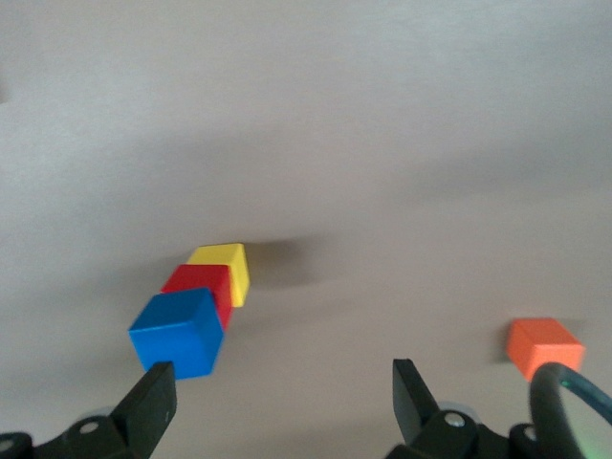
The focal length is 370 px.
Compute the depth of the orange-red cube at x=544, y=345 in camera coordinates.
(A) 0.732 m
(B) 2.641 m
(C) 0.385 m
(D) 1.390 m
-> (C) 0.385 m
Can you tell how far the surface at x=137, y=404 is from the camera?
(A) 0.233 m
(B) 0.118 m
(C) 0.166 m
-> (B) 0.118 m
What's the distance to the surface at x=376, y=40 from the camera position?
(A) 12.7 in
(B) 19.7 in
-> (A) 12.7 in
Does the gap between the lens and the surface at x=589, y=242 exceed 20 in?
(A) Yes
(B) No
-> (B) No
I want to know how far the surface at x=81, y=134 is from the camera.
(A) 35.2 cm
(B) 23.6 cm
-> (A) 35.2 cm
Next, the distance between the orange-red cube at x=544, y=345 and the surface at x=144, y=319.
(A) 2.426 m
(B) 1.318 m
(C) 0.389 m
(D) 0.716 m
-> (C) 0.389 m
